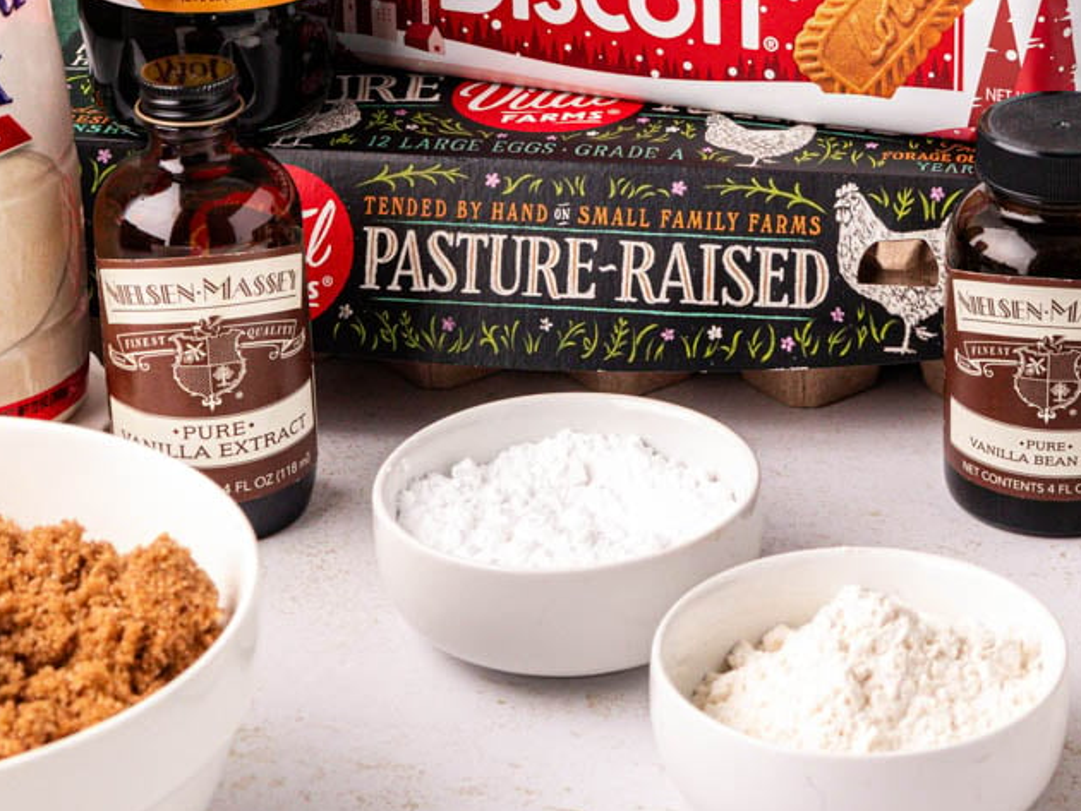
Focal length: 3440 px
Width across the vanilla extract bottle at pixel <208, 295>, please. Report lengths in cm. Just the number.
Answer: 4.7
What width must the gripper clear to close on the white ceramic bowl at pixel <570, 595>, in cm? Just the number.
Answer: 8.6
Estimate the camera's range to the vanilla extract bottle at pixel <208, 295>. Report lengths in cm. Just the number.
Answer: 80.1
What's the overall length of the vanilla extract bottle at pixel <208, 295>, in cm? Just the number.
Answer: 11.4
